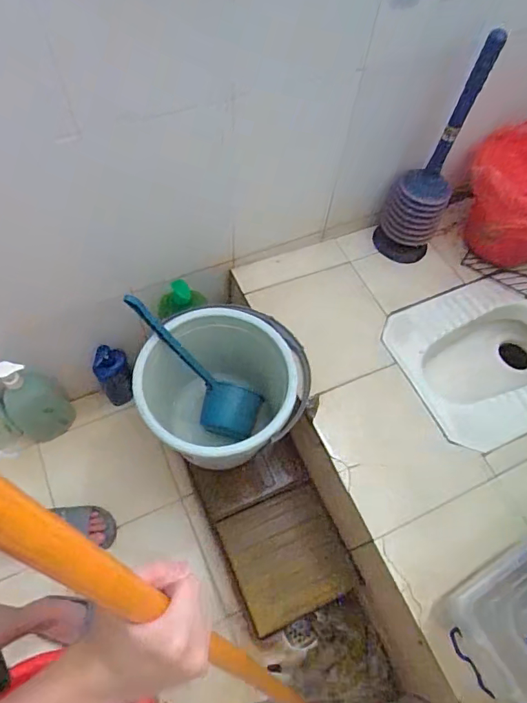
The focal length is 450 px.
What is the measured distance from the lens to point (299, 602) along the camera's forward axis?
97.5 centimetres

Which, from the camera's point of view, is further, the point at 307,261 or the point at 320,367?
the point at 307,261

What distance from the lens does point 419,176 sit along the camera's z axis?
41.57 inches

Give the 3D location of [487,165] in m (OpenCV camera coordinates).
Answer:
(0.512, -0.425, 1.040)

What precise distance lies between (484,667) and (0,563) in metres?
0.988

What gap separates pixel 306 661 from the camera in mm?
1028

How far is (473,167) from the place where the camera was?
3.443 feet

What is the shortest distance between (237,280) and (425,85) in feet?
1.821

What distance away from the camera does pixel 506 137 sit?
102.9cm

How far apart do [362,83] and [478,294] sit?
1.868 ft

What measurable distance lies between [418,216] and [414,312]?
258 millimetres

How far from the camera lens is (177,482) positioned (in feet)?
4.075

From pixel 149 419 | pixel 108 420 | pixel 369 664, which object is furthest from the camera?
pixel 108 420

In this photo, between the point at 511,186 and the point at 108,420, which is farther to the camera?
the point at 108,420

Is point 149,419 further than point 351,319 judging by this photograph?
No

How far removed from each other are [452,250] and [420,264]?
103 mm

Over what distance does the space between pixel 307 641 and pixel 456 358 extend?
0.740 metres

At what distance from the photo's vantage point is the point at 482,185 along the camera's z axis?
3.522 feet

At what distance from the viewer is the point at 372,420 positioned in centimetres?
96.5

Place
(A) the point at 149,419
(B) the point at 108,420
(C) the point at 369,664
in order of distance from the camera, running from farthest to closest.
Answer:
(B) the point at 108,420 > (C) the point at 369,664 > (A) the point at 149,419

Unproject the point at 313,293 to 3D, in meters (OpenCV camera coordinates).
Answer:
(0.122, -0.140, 1.105)

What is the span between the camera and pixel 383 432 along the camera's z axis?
3.131 feet

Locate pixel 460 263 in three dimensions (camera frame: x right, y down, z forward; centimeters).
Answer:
(50.8, -22.5, 116.9)
